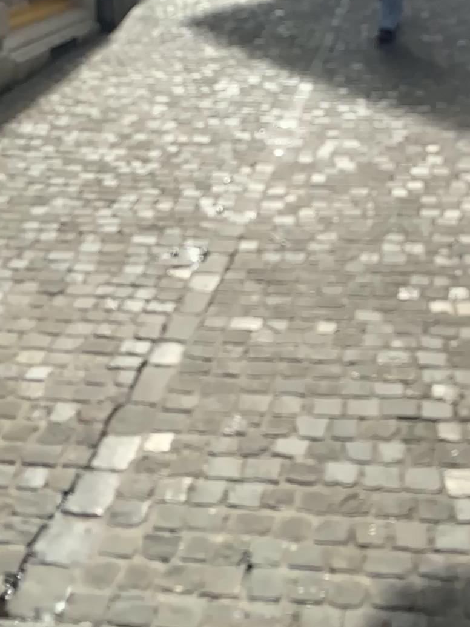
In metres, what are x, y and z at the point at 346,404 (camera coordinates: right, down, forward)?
(0.34, 0.27, 2.87)

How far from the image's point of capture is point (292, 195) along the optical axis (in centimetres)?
454

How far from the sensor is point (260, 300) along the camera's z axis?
353cm

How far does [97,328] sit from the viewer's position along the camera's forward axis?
337 centimetres

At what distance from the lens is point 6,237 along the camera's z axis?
413 cm

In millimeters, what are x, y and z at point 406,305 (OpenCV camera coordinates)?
(626, -29, 3452)

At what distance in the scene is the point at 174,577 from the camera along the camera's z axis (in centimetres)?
227

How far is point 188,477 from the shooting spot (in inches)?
102

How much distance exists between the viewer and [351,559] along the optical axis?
7.47ft

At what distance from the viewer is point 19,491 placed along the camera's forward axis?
2.58 m

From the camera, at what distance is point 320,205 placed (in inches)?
174

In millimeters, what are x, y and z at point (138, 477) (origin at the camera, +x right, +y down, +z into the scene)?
(-253, 431, 2616)
